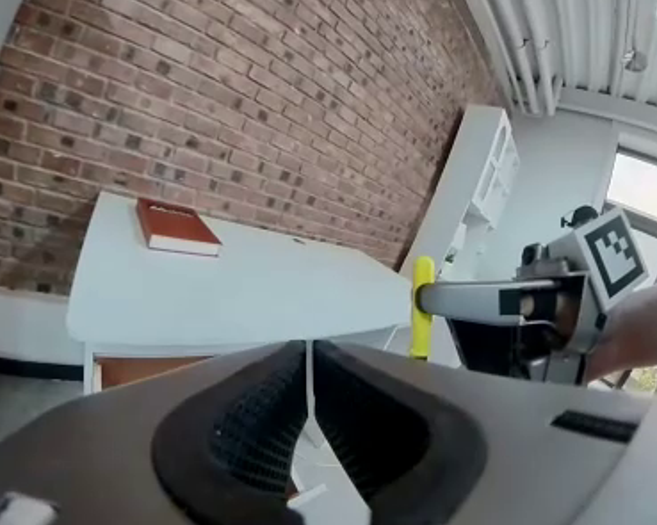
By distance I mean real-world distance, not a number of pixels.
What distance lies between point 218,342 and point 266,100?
80.7cm

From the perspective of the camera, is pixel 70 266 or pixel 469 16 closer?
pixel 70 266

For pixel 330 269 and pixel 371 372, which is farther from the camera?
pixel 330 269

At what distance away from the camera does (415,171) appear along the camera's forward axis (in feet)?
5.226

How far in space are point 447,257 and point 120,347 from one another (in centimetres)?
196.8

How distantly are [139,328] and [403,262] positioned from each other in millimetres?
1862

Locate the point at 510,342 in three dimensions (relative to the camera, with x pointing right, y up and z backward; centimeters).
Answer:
(15.4, -7.3, -21.3)

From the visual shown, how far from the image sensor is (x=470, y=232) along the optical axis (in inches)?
85.55

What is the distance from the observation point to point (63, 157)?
19.74 inches

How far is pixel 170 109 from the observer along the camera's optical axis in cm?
63.2

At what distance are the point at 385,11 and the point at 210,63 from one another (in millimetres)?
883

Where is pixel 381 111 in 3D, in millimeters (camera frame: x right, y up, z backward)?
(277, 734, -1183)

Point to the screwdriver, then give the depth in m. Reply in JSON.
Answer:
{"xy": [422, 306], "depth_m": 0.215}

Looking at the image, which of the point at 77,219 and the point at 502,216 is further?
the point at 502,216

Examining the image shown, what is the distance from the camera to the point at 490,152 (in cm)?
149.1

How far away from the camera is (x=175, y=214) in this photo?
0.645m

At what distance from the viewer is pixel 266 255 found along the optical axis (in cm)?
80.4

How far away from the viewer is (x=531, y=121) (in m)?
2.213
